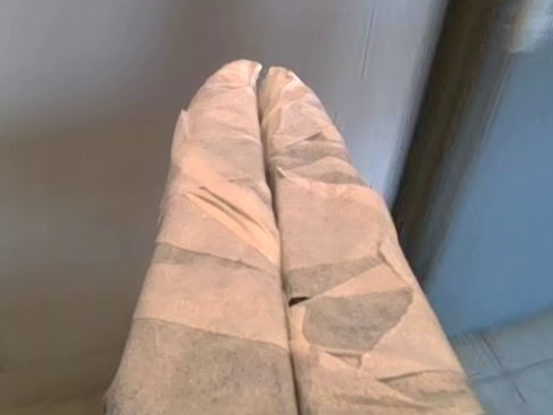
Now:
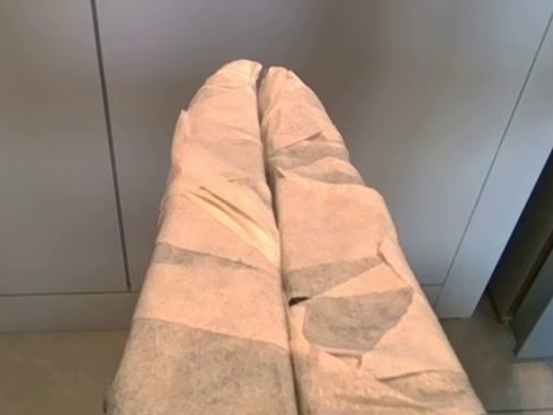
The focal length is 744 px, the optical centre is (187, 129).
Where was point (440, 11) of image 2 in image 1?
[263, 40]
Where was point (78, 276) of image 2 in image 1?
out of view
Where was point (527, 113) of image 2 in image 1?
[367, 120]
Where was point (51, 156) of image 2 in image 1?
out of view
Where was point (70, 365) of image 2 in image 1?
out of view
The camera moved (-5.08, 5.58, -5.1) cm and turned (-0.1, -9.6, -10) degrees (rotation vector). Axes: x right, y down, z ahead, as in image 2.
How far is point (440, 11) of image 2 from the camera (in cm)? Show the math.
In image 1: (263, 40)
Lens distortion: small
With the camera's turn undone = (263, 40) rotated by (0.1, 9.6, 10) degrees = (407, 62)
Parallax in y = 62 - 11 = 51 px
Pixels from centre = 62 - 129 = -67 px
Depth = (focal length * move down - pixels from centre * move ahead) / parallax = (744 * 5.58 - (-67) * (-5.1)) / 51 = (4151.52 - 341.7) / 51 = 3809.82 / 51 = 74.7 cm
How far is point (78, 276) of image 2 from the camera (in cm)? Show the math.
In image 1: out of view, so can't triangulate
Depth by eye: about 107.4 cm
